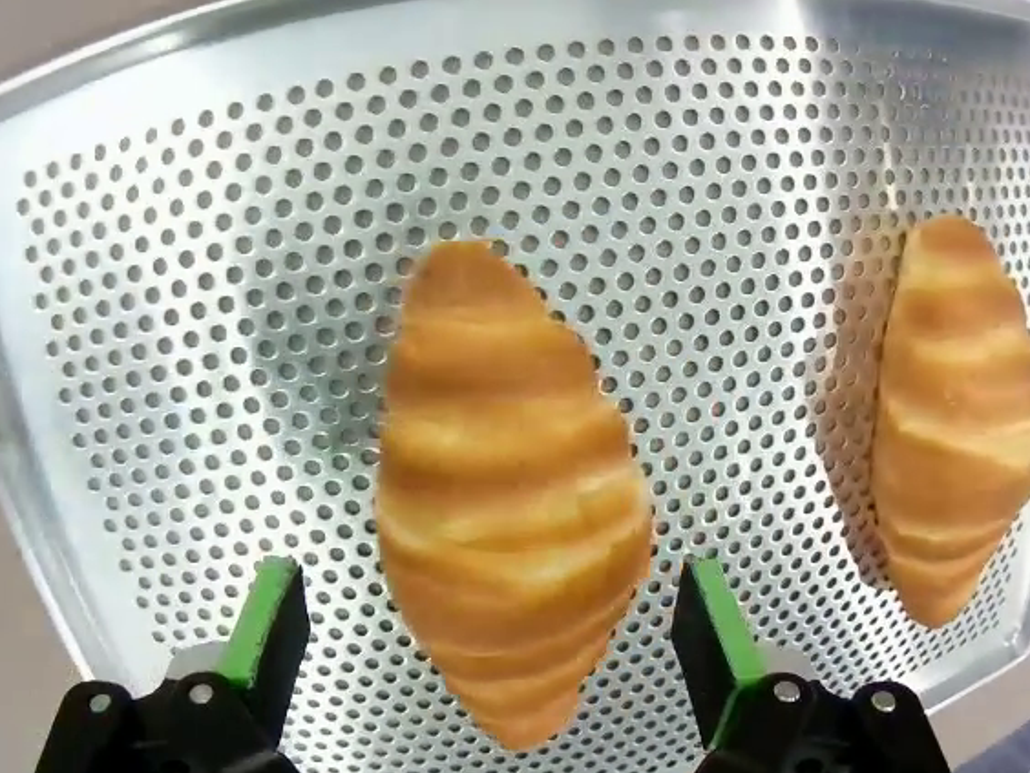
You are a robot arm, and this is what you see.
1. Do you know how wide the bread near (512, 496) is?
6.3 centimetres
